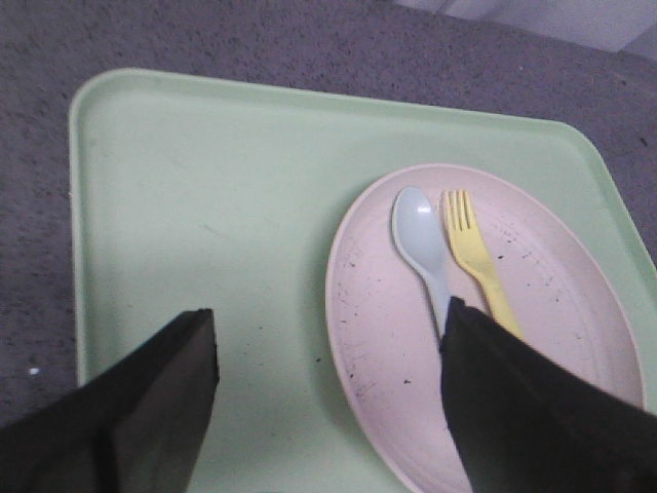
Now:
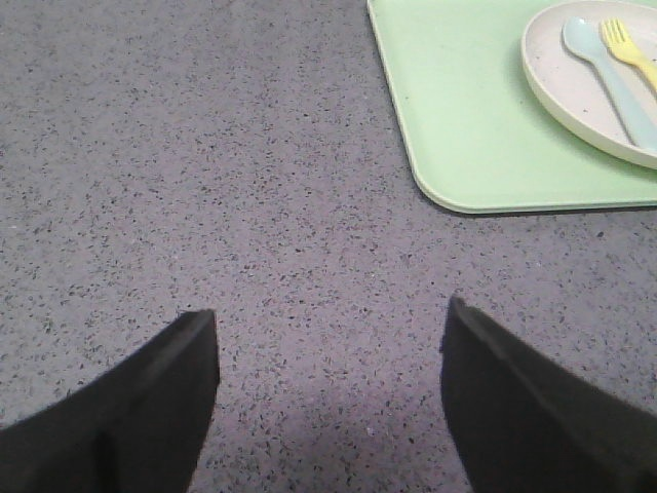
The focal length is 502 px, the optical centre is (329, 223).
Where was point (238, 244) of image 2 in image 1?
out of view
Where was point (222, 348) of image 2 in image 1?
out of view
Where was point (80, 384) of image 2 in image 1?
out of view
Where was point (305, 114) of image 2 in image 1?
out of view
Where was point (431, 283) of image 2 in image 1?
out of view
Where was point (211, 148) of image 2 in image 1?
out of view
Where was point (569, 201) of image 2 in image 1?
out of view
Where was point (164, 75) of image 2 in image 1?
out of view
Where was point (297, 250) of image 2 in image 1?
out of view
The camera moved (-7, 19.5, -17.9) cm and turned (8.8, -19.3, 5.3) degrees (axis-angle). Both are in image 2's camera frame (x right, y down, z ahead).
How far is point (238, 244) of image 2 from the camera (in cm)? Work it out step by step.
Match in image 1: out of view, so can't triangulate
Depth by eye ≈ 29.6 cm
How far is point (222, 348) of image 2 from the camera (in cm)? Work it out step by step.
Match in image 1: out of view, so can't triangulate
Depth by eye ≈ 25.8 cm
